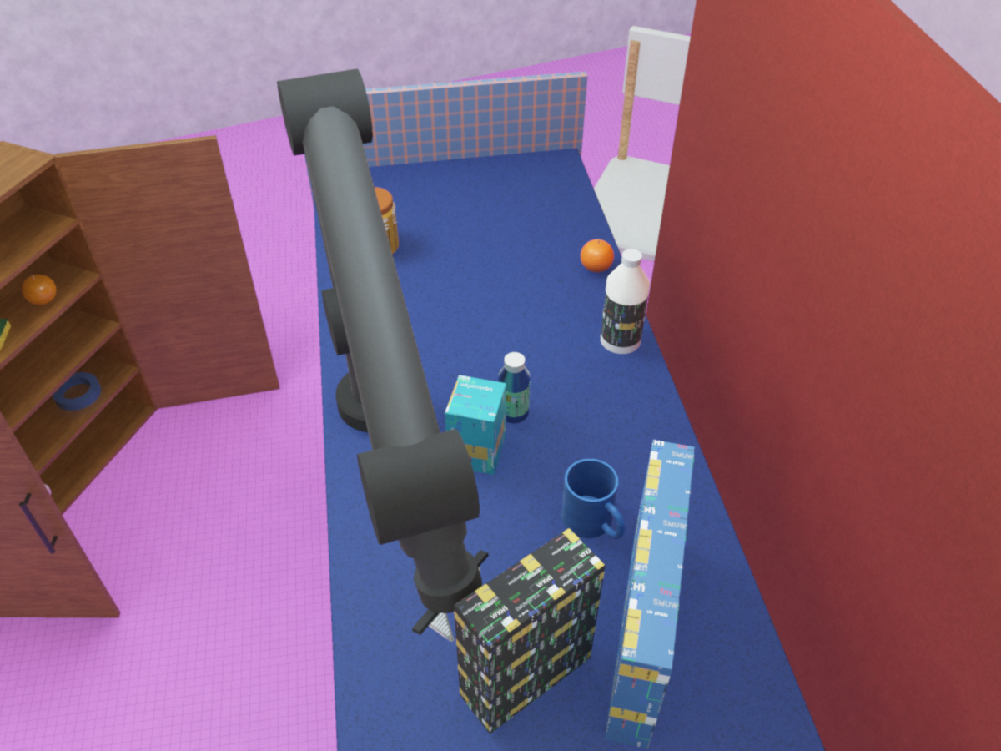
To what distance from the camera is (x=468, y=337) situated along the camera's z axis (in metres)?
1.542

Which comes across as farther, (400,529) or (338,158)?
(338,158)

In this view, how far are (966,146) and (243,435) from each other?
1.992 metres

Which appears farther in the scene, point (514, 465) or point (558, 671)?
point (514, 465)

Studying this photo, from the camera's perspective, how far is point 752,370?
1.713 m

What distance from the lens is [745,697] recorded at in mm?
1105

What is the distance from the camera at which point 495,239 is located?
1.728 metres

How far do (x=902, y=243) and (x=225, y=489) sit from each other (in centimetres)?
180.8

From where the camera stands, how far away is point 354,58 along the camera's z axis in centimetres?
365.2

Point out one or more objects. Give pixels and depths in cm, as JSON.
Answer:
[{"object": "bottle", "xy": [625, 304], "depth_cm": 143.7}]

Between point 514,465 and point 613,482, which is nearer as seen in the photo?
point 613,482

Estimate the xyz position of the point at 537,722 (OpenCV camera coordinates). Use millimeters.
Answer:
(44, 415, 1083)

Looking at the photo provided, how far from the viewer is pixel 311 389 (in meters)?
2.645

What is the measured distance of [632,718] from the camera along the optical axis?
101.3 centimetres

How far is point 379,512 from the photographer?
867mm

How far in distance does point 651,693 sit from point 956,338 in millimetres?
559

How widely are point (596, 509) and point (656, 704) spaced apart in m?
0.298

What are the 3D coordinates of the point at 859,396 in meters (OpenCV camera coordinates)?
(0.528, 0.031, 1.330)
